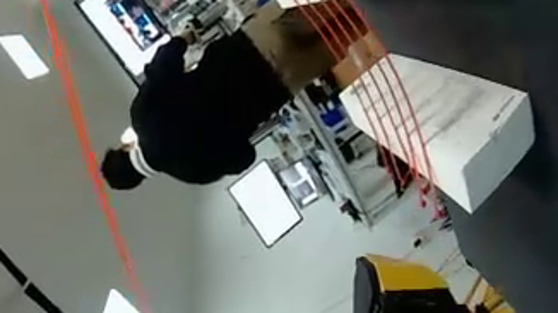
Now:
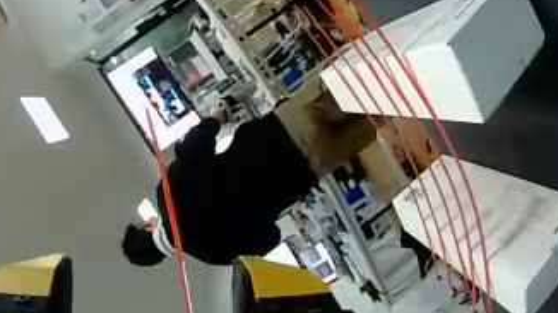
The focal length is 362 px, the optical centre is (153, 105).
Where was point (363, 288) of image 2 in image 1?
[344, 207]
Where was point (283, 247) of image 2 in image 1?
[263, 166]
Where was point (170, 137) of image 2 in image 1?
[144, 61]
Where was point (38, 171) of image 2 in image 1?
[20, 108]
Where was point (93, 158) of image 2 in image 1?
[73, 89]
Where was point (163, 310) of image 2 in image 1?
[153, 236]
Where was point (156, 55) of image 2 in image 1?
out of view
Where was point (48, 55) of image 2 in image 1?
out of view
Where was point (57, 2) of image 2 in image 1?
out of view
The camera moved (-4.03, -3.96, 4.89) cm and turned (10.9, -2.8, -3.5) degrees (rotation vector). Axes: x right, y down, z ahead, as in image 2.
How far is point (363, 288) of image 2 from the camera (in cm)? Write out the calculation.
Same point in image 1: (344, 207)
Lens distortion: too large to triangulate
Depth ≈ 190.4 cm
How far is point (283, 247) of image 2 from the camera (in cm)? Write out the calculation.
Same point in image 1: (263, 166)
Lens distortion: too large to triangulate
Depth ≈ 228.6 cm
